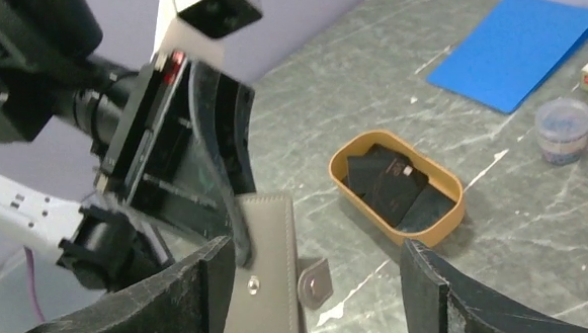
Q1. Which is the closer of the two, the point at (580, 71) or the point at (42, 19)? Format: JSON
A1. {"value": "point at (42, 19)"}

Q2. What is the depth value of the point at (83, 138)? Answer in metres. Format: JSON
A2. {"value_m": 0.808}

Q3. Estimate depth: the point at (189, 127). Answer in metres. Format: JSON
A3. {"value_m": 0.272}

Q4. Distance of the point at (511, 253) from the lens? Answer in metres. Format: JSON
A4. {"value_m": 0.460}

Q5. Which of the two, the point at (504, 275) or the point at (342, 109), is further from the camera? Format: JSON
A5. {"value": "point at (342, 109)"}

